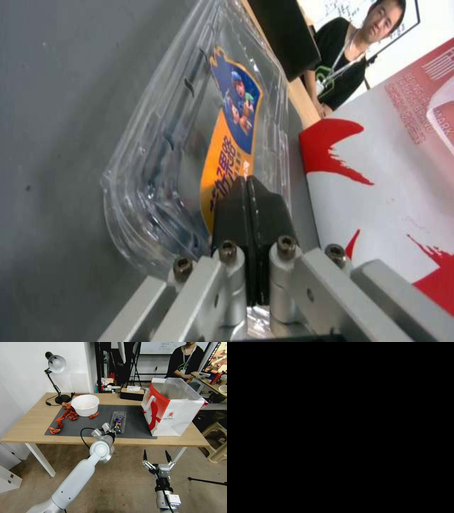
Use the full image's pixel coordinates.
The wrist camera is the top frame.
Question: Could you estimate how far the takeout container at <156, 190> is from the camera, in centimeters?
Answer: 12.6cm

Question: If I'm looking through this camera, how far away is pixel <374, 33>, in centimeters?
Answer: 156.9cm

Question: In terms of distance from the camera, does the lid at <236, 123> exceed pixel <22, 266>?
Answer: yep

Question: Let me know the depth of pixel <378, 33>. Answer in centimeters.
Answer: 155.9cm

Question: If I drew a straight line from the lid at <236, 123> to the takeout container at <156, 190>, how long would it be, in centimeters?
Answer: 7.2cm

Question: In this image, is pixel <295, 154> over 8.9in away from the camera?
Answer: yep

